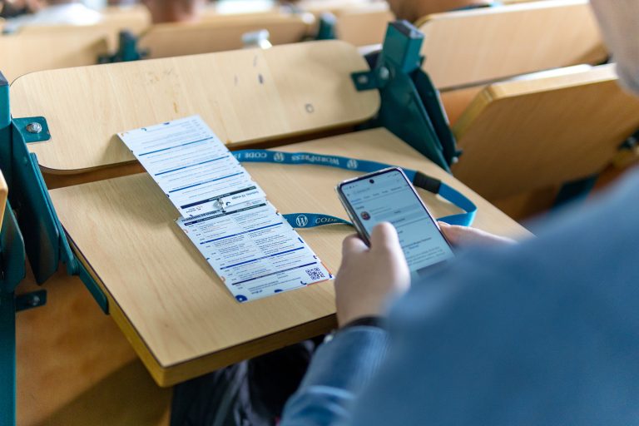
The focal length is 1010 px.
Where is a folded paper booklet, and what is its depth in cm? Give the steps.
Position in the image: (225, 210)
Edge pixels: (150, 127), (294, 287)
Size in the image = √((294 − 150)² + (287 − 127)²) = 215 px
Actual size ≈ 23.7 cm
Distance = focal length × actual size ÷ size in the image = 1010 × 23.7 ÷ 215 = 111.3 cm
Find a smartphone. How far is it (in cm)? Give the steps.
Position in the image: (398, 212)
Edge pixels: (349, 179), (446, 260)
Size in the image = √((446 − 349)² + (260 − 179)²) = 126 px
Actual size ≈ 13.2 cm
Distance = focal length × actual size ÷ size in the image = 1010 × 13.2 ÷ 126 = 105.8 cm
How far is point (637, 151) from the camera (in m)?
1.63
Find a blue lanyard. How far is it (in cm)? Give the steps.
Position in the image: (362, 168)
Edge pixels: (232, 153), (475, 206)
Size in the image = √((475 − 232)² + (206 − 153)²) = 249 px
Actual size ≈ 30.2 cm
Distance = focal length × actual size ÷ size in the image = 1010 × 30.2 ÷ 249 = 122.5 cm
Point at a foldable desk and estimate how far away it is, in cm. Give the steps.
Position in the image: (145, 215)
Edge pixels: (57, 215), (423, 157)
Size in the image = √((423 − 57)² + (215 − 157)²) = 371 px
Actual size ≈ 42.4 cm
Distance = focal length × actual size ÷ size in the image = 1010 × 42.4 ÷ 371 = 115.4 cm
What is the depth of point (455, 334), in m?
0.65
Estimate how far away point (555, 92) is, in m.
1.31
